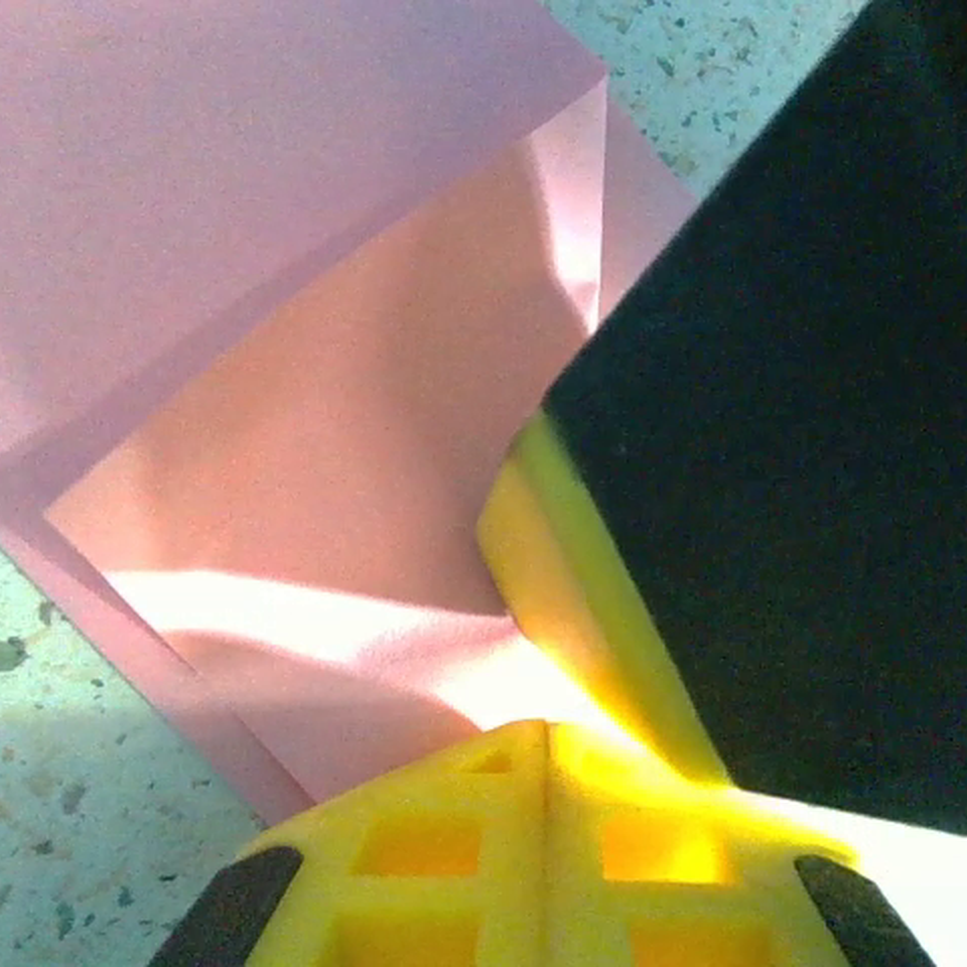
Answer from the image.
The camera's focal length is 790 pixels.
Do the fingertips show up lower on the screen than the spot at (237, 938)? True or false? False.
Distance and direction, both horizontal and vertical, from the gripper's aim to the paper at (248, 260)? The move is 3.6 centimetres to the left and 5.4 centimetres up.
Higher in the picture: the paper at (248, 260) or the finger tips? In the picture, the paper at (248, 260) appears higher than the finger tips.
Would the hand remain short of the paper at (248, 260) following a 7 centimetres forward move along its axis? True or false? false
